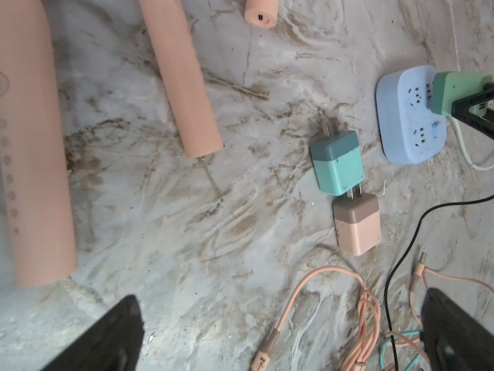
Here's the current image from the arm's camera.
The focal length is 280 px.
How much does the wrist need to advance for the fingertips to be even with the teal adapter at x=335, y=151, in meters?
0.147
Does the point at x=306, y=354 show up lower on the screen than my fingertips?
yes
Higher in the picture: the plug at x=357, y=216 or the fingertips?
the plug at x=357, y=216
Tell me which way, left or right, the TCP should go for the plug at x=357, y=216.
right
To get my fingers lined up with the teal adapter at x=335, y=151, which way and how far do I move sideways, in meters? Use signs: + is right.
0.050
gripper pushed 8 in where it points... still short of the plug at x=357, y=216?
no
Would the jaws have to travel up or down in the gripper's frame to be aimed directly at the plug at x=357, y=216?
down
